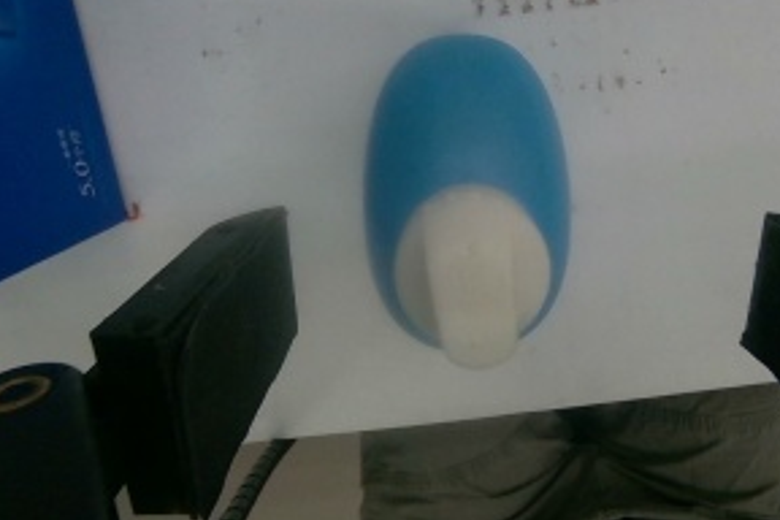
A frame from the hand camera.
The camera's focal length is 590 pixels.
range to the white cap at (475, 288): 11.5 centimetres
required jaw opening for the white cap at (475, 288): 3.1 centimetres
